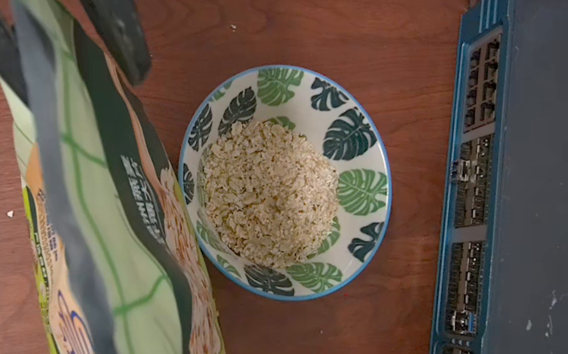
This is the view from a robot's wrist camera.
Measured from the camera, point (293, 243) is 11 in away.
Relative to the camera, point (288, 87) sits at a depth of 11 in.
The real-world distance between point (400, 58) and point (21, 337) is approximately 13 in.
